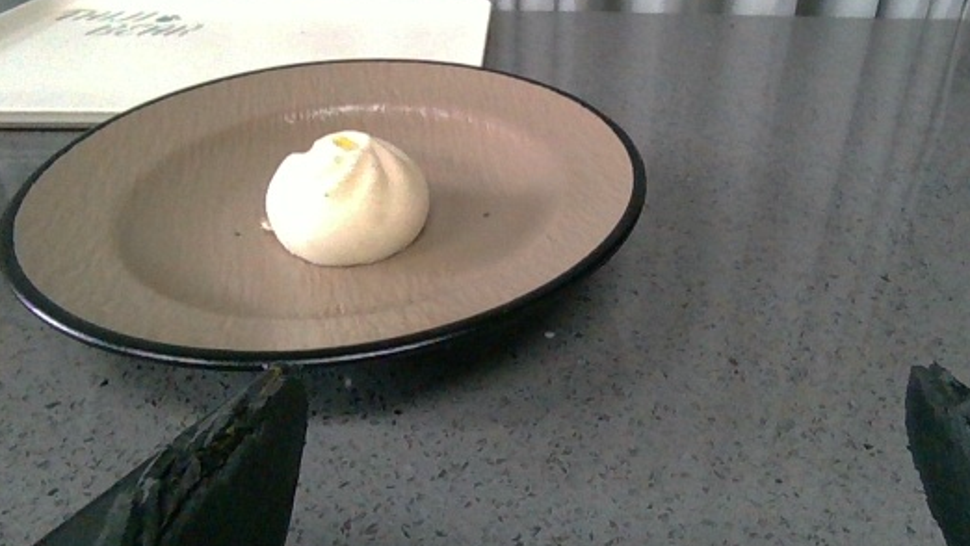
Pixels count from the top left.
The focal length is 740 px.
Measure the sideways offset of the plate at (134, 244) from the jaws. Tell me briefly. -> 5.8 inches left, more or less.
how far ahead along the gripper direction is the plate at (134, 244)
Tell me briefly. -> Around 5.6 inches to go.
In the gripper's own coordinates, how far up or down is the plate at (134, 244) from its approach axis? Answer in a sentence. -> You'd move 2.6 inches down.
